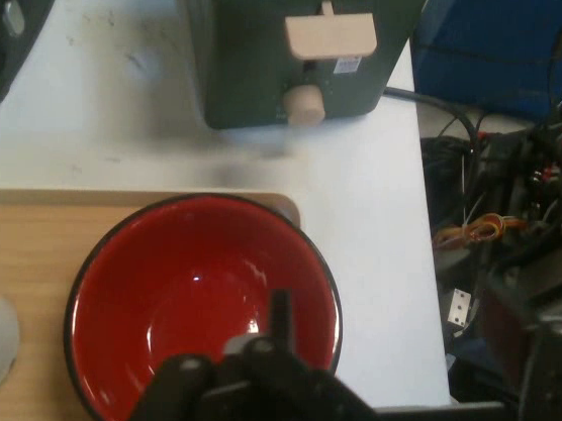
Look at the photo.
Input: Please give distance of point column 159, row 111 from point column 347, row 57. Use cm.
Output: about 18.6 cm
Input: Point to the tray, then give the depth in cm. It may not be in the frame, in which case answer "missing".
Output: column 23, row 238, 41.5 cm
